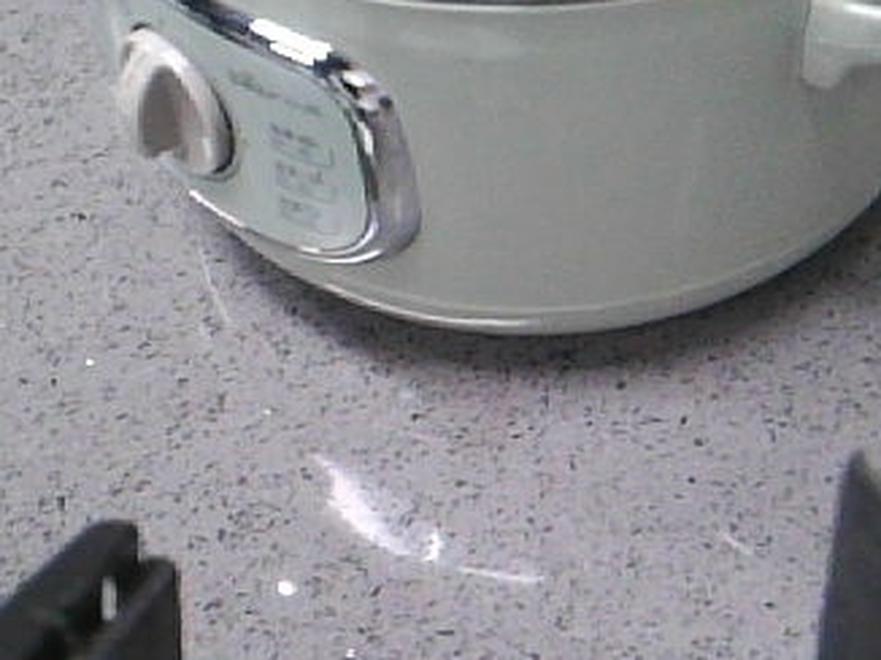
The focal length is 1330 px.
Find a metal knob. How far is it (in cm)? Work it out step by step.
Location: (171, 109)
Edge pixels: (133, 34), (203, 174)
Size in the image = √((203 − 133)² + (174 − 34)²) = 157 px
Actual size ≈ 3.8 cm
Depth = focal length × actual size / size in the image = 1330 × 3.8 / 157 = 32.2 cm
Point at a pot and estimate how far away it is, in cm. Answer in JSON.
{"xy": [466, 125], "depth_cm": 29.3}
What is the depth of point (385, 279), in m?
0.344
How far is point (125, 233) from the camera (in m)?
0.415
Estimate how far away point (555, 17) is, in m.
0.272
